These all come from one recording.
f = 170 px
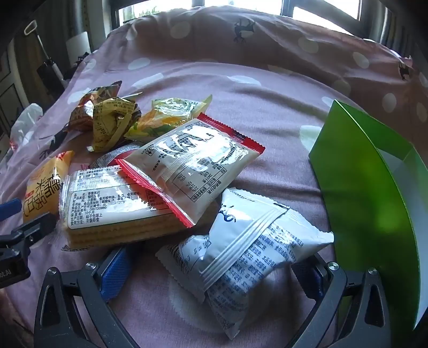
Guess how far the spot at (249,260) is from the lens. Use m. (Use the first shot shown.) 0.065
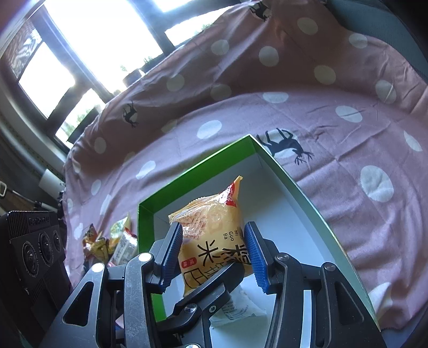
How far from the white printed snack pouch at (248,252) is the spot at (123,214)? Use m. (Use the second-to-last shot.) 0.069
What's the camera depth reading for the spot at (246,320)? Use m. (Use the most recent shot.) 0.139
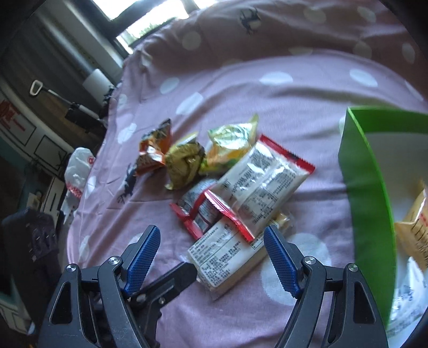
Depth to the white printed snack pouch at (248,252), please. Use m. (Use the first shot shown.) 0.067
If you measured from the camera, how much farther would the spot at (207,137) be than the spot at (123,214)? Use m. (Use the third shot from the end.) 0.040
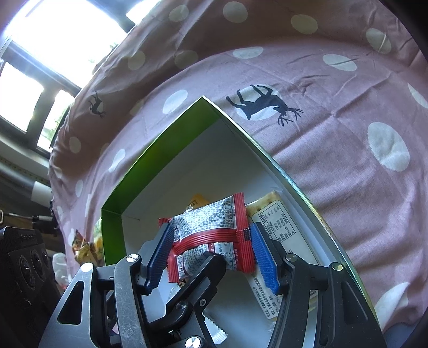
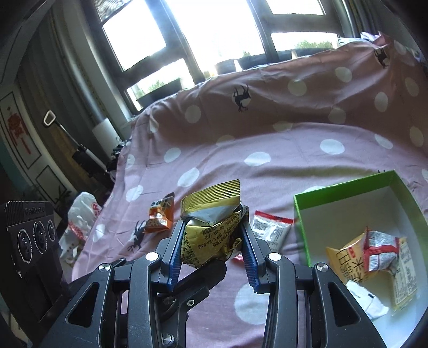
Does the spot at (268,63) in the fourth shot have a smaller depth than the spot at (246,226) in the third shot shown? no
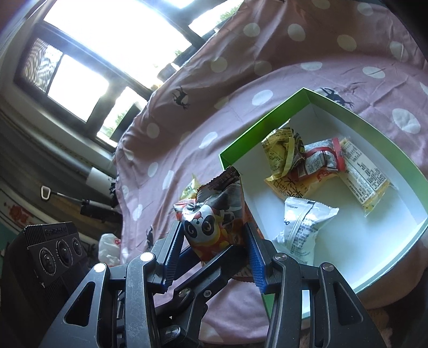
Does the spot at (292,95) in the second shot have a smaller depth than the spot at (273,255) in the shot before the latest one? no
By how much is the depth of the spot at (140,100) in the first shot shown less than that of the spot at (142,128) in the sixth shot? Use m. 0.453
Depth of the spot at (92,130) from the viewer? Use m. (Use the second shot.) 0.536
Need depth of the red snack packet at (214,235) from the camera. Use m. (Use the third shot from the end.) 0.115
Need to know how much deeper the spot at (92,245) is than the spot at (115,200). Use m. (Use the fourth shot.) 0.085
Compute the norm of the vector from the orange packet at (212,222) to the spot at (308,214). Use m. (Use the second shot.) 0.099
